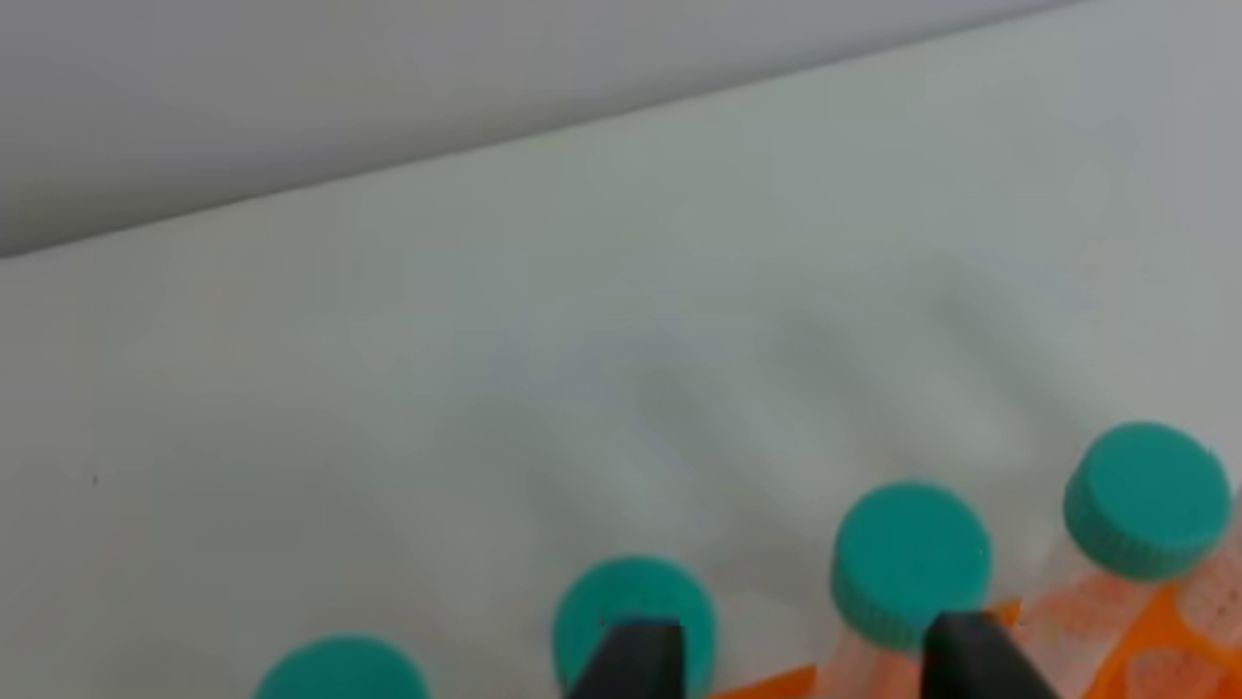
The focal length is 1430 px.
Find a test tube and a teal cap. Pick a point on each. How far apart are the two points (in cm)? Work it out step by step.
Test tube: at (1146, 504), depth ≈ 18.7 cm
Teal cap: at (910, 544), depth ≈ 18.1 cm
Gap across the image ≈ 3.2 cm
Depth gap = 18.7 − 18.1 = 0.6 cm
Distance = √(gap across the image² + depth gap²) = √(3.2² + 0.6²) = 3.3 cm
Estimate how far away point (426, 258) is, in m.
0.334
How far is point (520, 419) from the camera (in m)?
0.310
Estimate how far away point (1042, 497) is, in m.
0.306
